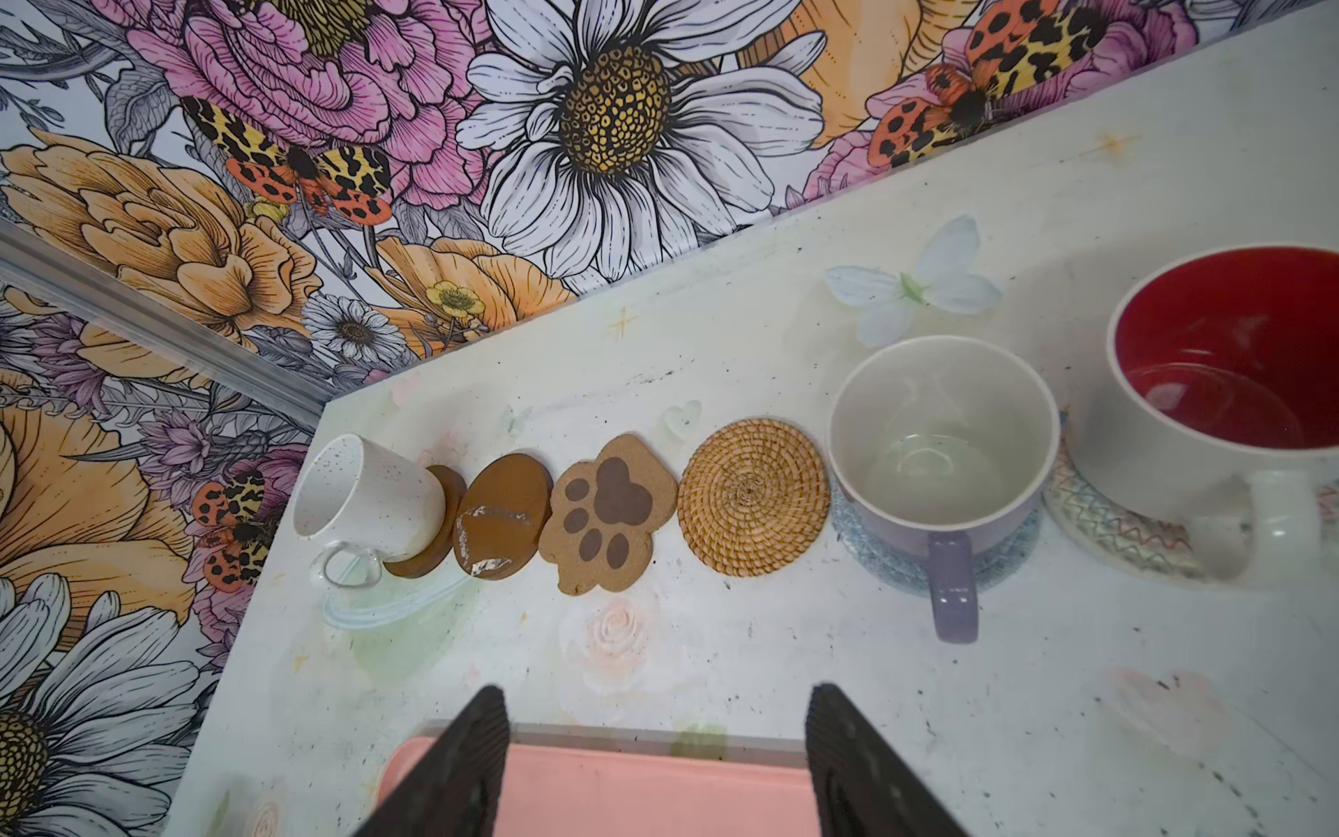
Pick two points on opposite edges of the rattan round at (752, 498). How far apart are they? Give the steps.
True size ≈ 10.5 cm
Edge pixels: (728, 425), (777, 570)
Size in pixels = √((777 − 728)² + (570 − 425)²) = 153 px
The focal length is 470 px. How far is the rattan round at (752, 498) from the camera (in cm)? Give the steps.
Distance = focal length × true size ÷ size in pixels = 470 × 10.5 ÷ 153 = 32.3 cm
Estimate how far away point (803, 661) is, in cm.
27.2
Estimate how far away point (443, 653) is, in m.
0.401
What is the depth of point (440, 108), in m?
0.380
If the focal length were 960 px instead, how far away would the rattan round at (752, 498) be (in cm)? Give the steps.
Distance = focal length × true size ÷ size in pixels = 960 × 10.5 ÷ 153 = 65.9 cm
